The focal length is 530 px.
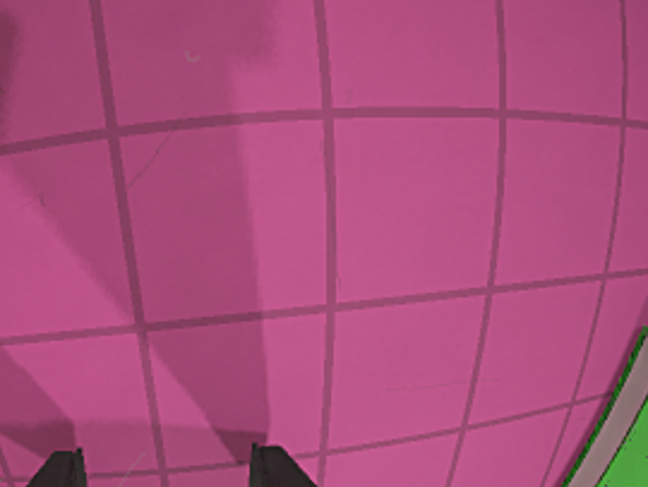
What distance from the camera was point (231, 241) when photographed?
8.6cm

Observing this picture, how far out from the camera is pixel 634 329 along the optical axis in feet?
0.401

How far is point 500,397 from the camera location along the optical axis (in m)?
0.115

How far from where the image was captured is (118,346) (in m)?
0.086

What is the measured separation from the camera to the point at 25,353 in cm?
8.1

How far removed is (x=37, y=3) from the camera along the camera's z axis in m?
0.065

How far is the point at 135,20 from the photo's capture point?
0.233 ft
